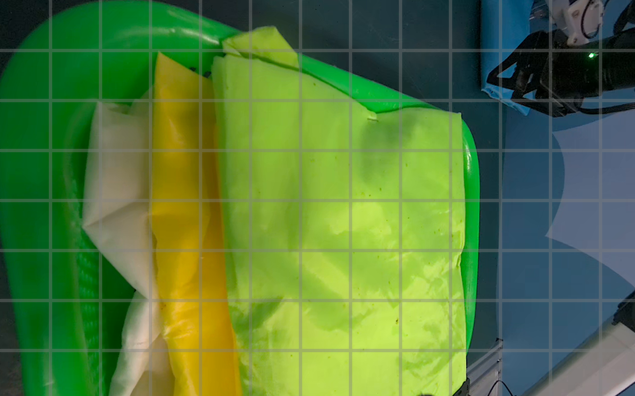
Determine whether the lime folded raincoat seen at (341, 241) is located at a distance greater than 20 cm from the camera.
no
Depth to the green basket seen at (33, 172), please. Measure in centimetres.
roughly 10.9 cm
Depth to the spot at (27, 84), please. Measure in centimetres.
roughly 10.6 cm
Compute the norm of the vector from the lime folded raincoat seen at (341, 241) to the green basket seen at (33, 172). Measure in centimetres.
roughly 13.1 cm
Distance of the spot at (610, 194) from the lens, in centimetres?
roughly 56.0 cm
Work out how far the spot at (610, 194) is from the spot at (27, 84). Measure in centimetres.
roughly 81.1 cm
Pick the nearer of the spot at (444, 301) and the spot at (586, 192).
the spot at (444, 301)
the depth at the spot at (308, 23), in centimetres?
roughly 28.9 cm
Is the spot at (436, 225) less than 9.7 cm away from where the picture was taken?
no
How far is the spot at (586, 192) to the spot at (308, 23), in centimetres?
roughly 64.8 cm
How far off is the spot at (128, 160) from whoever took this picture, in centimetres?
roughly 14.5 cm
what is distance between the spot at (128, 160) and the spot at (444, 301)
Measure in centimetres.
roughly 23.2 cm
